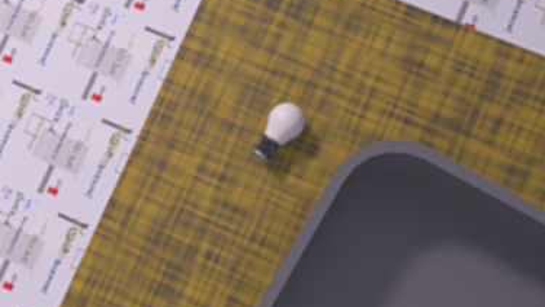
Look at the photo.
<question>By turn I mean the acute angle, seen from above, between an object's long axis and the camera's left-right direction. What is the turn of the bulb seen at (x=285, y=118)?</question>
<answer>54°</answer>
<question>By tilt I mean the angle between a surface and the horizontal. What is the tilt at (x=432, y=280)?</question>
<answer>0°</answer>
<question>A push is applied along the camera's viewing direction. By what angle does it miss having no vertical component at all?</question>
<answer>80°</answer>
